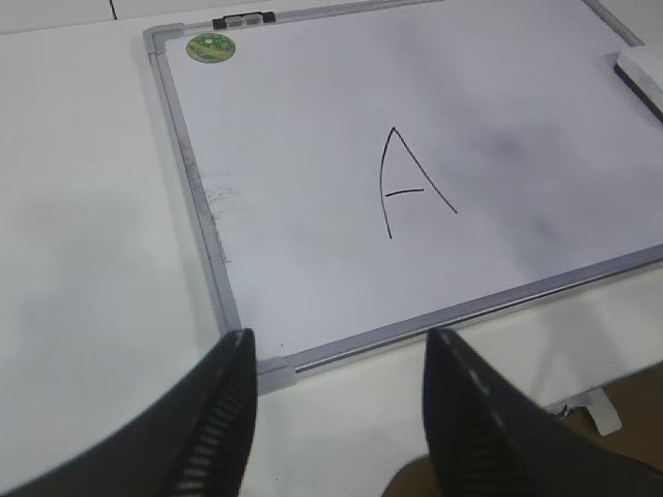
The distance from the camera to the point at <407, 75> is 58.2 cm.
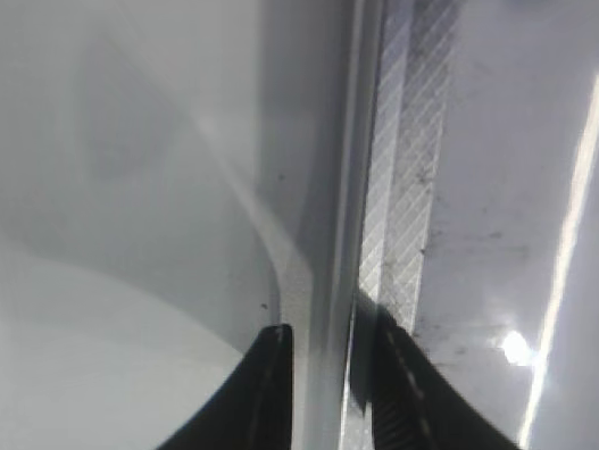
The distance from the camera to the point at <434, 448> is 7.3 cm.
